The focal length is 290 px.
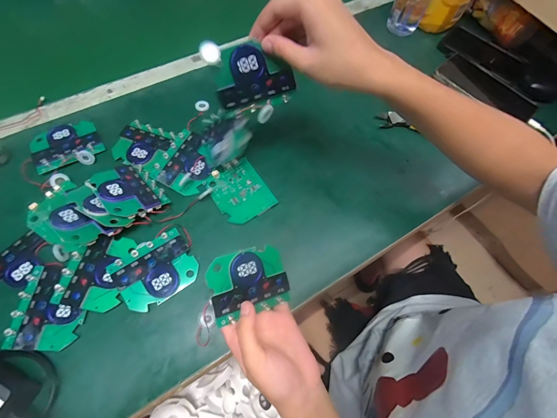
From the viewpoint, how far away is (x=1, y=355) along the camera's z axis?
28.8cm

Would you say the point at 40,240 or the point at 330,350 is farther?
the point at 330,350

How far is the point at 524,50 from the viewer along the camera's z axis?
0.539 meters

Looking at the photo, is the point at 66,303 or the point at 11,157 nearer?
the point at 66,303

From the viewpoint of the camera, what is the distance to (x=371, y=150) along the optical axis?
1.397ft

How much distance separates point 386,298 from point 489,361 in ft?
1.267

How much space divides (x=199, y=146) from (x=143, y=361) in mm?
260

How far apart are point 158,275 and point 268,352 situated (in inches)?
5.82

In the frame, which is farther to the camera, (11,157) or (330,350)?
(330,350)

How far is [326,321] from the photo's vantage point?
532 millimetres

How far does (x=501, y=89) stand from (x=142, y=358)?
66.9 centimetres

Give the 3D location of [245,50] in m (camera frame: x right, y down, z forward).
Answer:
(-0.032, -0.151, 0.278)

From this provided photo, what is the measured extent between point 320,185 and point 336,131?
94 millimetres

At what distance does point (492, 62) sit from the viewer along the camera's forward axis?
0.546 meters

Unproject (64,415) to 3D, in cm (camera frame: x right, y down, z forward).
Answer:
(-20.0, 19.3, 27.2)

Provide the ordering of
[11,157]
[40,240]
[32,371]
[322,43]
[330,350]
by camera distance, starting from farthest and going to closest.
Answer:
[330,350] > [11,157] > [40,240] > [32,371] > [322,43]

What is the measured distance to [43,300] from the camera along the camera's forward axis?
1.000 feet

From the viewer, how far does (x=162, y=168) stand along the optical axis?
0.377 m

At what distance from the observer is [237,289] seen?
0.294m

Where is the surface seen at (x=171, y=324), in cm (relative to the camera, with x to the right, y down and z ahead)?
(-11.5, 12.4, 31.2)

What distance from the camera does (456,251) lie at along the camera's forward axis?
3.984ft

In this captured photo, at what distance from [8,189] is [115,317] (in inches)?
8.95

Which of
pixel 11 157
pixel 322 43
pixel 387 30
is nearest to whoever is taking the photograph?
pixel 322 43
